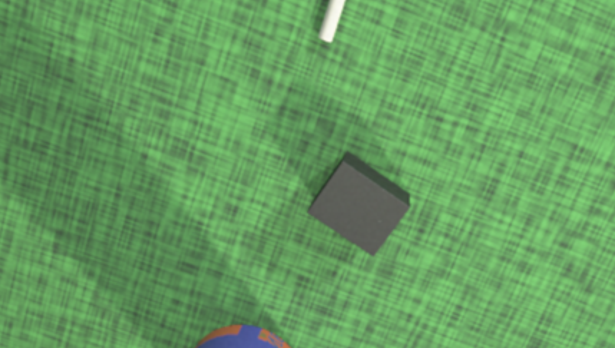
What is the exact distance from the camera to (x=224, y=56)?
0.338 metres

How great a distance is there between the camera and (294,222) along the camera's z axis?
1.159 feet

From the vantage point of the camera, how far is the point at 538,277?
34.0cm

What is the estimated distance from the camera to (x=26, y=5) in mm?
347

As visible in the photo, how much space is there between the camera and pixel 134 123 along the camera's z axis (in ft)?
1.159

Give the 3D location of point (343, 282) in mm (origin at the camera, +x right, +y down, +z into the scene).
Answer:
(20, 60, 357)

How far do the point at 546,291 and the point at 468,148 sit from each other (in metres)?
0.092

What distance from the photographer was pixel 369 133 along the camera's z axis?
13.23 inches

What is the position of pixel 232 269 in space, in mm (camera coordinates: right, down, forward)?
(-40, 53, 365)

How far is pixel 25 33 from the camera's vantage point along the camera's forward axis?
0.350 meters

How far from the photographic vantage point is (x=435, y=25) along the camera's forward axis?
0.319 metres

